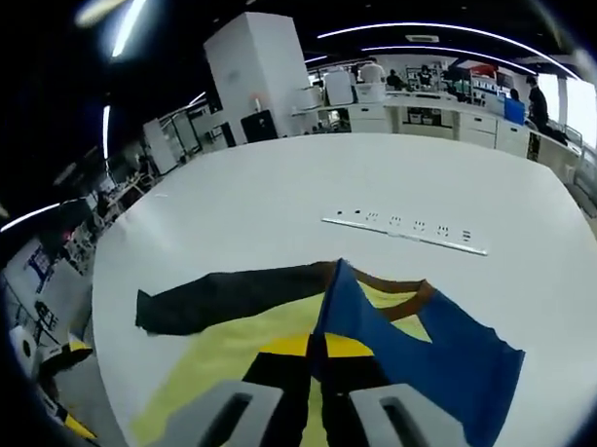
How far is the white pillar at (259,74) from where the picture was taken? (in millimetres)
2029 millimetres
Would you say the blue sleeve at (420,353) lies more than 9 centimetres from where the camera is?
yes
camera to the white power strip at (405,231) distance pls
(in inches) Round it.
12 inches
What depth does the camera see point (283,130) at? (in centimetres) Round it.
246 centimetres
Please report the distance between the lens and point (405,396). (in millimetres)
42 millimetres
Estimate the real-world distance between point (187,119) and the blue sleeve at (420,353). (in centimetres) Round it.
690 centimetres
